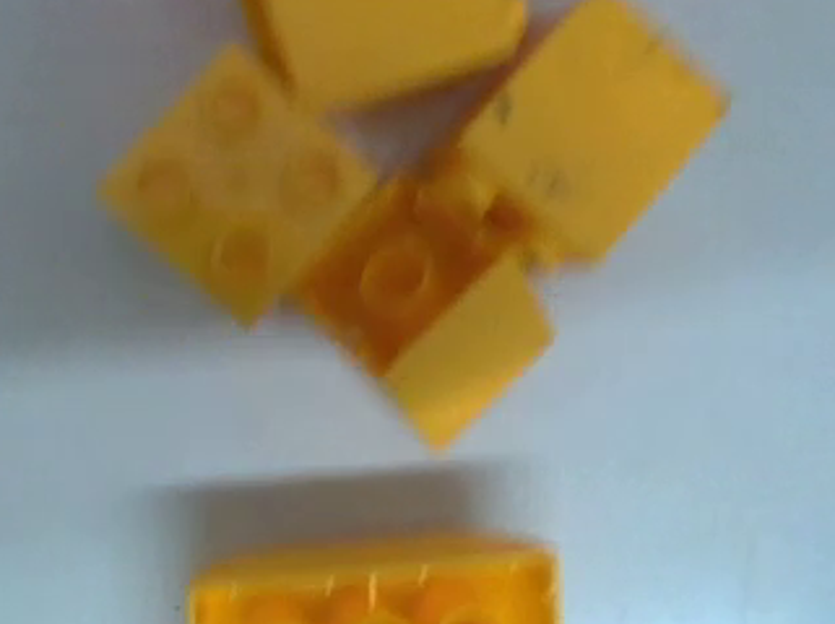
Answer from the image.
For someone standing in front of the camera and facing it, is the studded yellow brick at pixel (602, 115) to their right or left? left
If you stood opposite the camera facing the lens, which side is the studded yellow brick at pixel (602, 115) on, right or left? left
